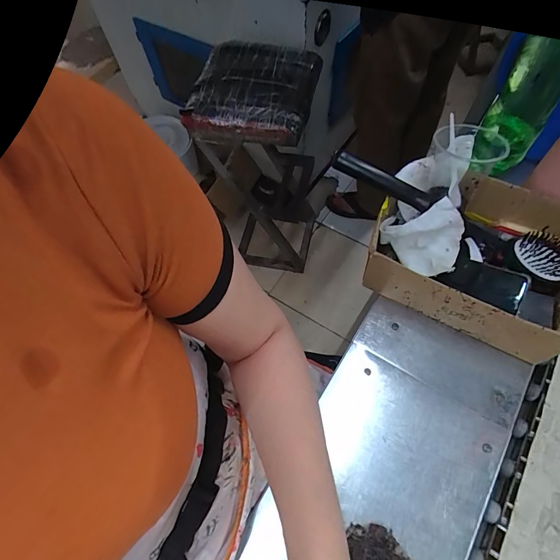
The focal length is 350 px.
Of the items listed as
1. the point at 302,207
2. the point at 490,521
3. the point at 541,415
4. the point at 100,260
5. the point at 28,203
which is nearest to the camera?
the point at 28,203

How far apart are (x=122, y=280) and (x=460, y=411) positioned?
0.47 metres

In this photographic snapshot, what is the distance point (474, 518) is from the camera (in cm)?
41.6

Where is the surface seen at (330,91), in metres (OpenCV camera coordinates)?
(0.182, -0.682, 1.282)

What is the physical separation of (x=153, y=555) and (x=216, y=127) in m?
0.83

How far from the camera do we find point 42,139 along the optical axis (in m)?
0.14

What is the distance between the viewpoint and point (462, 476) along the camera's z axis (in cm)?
43.3

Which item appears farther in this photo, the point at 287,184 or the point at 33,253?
the point at 287,184

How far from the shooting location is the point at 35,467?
0.16 metres

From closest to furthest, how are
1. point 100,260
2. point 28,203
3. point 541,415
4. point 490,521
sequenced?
point 28,203 < point 100,260 < point 490,521 < point 541,415

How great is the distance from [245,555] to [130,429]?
34.0 cm

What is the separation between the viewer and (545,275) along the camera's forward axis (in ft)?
1.57

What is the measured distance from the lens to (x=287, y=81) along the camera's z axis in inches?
34.54

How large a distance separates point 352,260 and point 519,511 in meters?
1.10

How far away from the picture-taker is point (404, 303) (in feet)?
1.73

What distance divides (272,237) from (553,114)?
834mm

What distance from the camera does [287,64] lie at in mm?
900

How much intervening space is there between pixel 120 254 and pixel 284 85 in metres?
0.82

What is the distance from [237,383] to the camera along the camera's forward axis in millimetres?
325

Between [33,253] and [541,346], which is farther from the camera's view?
[541,346]

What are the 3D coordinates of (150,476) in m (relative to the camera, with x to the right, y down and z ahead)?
(-0.072, 0.109, 0.196)

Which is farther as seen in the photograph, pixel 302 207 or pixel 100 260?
pixel 302 207

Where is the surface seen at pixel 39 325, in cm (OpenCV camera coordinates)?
(-10.4, 2.0, 15.3)
